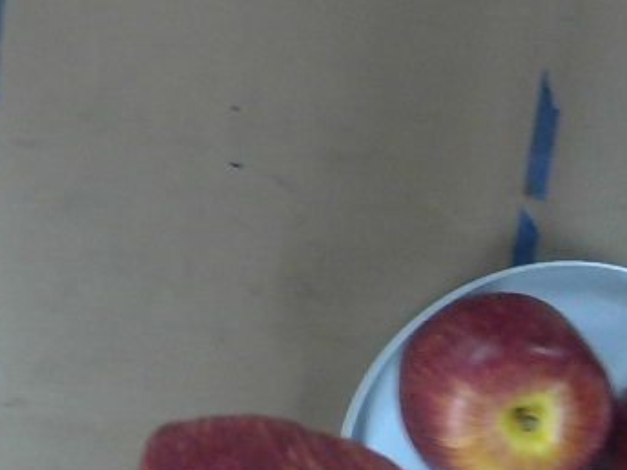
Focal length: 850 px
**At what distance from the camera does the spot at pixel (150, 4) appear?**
~34.5cm

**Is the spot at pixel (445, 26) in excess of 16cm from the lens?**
Yes

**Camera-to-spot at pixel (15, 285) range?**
~35.0cm

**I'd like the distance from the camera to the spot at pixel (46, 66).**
~34.2cm

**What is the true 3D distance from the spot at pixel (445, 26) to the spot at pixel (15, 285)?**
~21.0cm

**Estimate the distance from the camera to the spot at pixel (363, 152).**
~36.2cm

